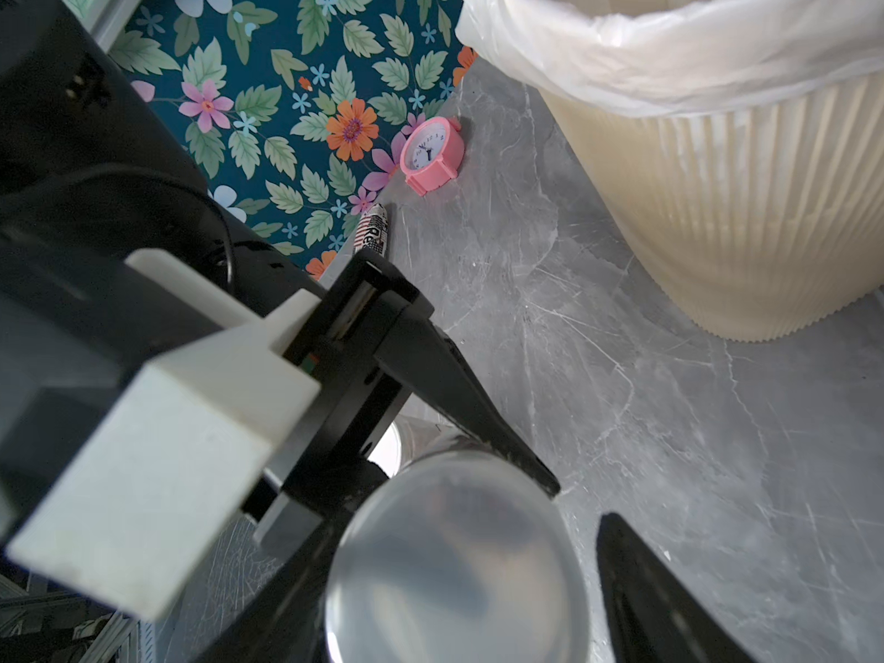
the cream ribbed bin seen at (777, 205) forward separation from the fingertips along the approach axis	88 mm
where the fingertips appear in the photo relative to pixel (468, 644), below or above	above
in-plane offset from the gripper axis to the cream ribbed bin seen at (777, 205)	right by 123 mm, then up by 61 mm
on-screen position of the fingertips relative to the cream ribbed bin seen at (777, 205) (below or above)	below
